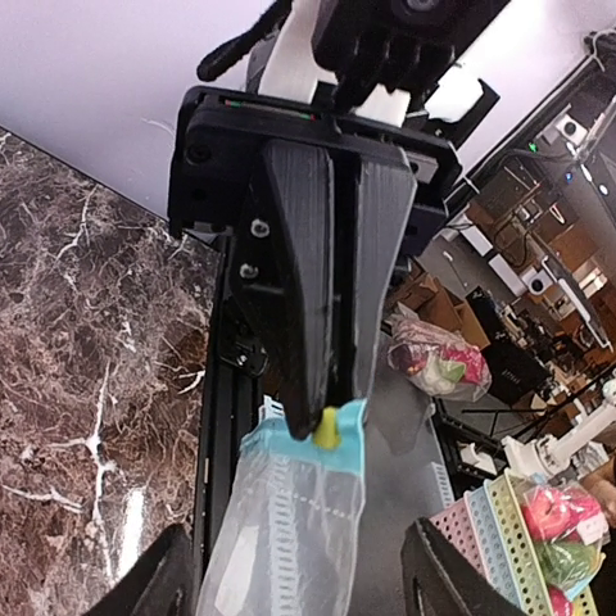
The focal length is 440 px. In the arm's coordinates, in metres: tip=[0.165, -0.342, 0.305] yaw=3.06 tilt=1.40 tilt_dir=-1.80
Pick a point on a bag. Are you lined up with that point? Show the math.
Bag: pixel (284, 557)
Spot straight below the gripper: (295, 546)
Gap right in the picture ~ 0.001 m
Gap up in the picture ~ -0.001 m
Picture right, in the arm's axes = (cos(yaw), sin(yaw)) = (cos(3.06), sin(3.06)) = (-0.997, 0.082)
Picture up, in the arm's axes = (-sin(yaw), cos(yaw)) = (-0.082, -0.997)
Move = gap right * picture right + gap up * picture up = 0.001 * (-0.997, 0.082) + (-0.001) * (-0.082, -0.997) = (-0.001, 0.001) m
Target = tip + move = (0.165, -0.342) + (-0.001, 0.001) = (0.164, -0.341) m
Length of the move = sqrt((-0.001)**2 + 0.001**2) = 0.001 m
Lined up (within 0.02 m)? 0.001 < 0.02, so yes
